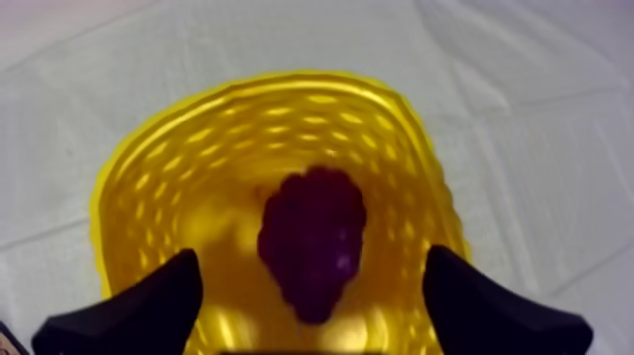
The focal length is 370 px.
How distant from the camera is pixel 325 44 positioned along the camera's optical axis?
1.022 feet

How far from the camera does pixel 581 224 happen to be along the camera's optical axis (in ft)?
0.960

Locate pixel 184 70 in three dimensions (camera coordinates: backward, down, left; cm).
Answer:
(-29.4, -9.5, 12.6)

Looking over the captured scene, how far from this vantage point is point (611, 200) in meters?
0.302

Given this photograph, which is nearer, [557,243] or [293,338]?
[293,338]

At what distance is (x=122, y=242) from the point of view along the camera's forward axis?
17.4cm

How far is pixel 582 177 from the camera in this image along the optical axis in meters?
0.305

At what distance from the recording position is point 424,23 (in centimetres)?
32.8

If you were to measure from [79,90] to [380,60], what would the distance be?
284 mm

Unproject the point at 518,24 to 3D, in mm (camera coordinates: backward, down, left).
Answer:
(-343, -173, -213)

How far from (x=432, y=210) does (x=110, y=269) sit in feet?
0.568

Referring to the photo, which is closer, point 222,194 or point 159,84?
point 222,194

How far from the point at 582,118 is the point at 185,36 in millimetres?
412

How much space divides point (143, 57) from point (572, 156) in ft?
1.396

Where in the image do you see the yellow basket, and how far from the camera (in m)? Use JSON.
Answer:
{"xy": [179, 179], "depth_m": 0.232}

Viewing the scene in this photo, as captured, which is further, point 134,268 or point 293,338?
point 293,338

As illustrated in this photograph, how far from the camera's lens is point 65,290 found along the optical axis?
0.240 meters

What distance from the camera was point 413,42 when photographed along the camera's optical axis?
12.63 inches
